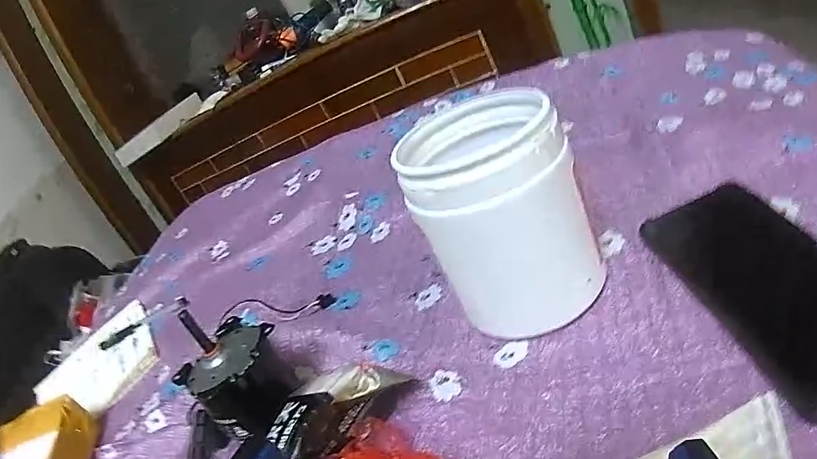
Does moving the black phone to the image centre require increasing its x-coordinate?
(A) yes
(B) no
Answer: (B)
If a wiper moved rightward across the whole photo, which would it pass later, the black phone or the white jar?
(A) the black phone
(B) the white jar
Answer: (A)
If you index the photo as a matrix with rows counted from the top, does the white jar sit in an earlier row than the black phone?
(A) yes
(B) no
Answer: (A)
